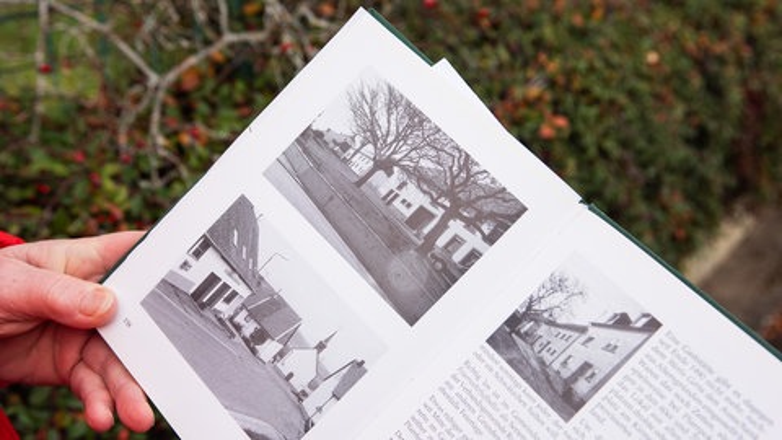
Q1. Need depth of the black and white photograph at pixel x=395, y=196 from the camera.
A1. Approximately 561 mm

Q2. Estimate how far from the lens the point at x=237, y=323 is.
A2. Approximately 574 mm

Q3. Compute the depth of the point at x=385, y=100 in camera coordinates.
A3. Approximately 563 mm

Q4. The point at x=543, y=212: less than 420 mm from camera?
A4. No

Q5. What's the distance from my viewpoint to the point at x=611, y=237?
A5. Approximately 526 mm

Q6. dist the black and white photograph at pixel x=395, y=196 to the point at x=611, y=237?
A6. Approximately 115 mm

